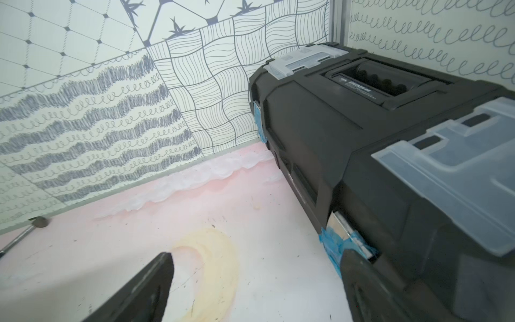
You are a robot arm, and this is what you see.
Check whether the toolbox @ (362, 156) sits less than 0.18 m away from the jaw tips. Answer: yep
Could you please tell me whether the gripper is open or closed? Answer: It is open.
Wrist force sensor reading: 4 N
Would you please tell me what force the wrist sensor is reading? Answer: The wrist force sensor is reading 4 N.
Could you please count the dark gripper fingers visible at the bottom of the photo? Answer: There are two dark gripper fingers visible.
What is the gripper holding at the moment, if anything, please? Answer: Nothing.
